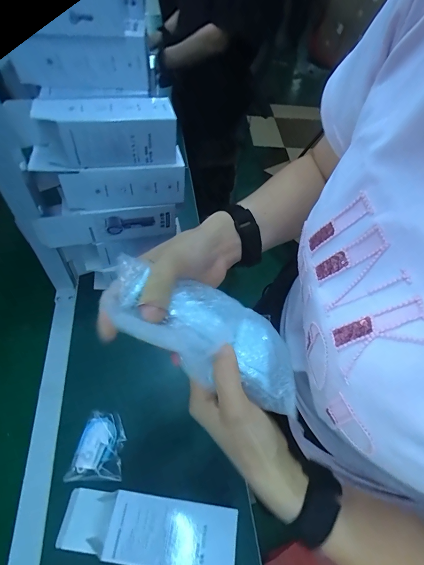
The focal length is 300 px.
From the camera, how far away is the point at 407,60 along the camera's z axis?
0.193 meters

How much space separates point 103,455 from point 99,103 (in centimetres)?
52.7

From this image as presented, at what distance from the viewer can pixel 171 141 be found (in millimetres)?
466

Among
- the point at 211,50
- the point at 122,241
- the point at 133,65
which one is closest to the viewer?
the point at 133,65

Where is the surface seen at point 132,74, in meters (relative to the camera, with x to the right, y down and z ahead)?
(-0.128, -0.334, 0.483)

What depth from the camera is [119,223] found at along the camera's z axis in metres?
0.529

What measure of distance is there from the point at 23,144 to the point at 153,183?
0.629ft

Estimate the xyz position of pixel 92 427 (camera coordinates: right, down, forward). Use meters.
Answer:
(-0.194, 0.235, 0.487)

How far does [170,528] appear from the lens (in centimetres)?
38.7

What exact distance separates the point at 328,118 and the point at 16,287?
86.4 centimetres

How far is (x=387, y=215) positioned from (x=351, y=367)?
0.312 ft

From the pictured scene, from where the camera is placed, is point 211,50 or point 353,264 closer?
point 353,264

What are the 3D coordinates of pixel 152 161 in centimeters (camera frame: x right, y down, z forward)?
(-9.3, -18.9, 47.1)

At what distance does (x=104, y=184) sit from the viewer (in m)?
0.468

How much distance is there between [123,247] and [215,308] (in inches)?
14.80

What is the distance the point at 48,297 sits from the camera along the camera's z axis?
917 mm

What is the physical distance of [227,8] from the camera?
1.021 meters

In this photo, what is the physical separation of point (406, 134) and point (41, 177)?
0.462 m

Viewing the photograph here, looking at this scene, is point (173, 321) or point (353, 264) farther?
point (173, 321)

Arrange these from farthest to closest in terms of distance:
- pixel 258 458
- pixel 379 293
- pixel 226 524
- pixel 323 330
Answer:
1. pixel 226 524
2. pixel 258 458
3. pixel 323 330
4. pixel 379 293

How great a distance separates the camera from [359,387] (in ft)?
0.577

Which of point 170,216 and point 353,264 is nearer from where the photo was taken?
point 353,264

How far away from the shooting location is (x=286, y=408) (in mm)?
264
